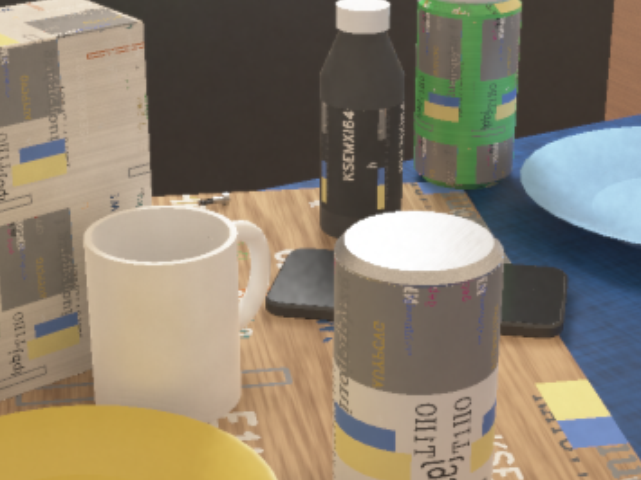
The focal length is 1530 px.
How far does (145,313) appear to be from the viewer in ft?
2.22

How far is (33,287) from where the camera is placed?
2.348 feet

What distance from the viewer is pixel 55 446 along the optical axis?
668 mm

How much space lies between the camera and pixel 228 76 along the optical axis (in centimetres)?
126.5

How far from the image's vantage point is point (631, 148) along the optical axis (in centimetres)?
101.0
